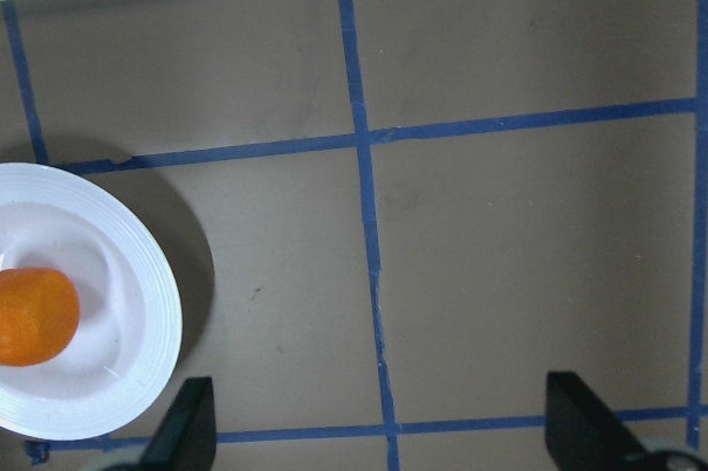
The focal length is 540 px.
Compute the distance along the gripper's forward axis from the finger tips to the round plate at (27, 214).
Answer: Approx. 251 mm.
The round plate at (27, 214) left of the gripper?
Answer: Yep.
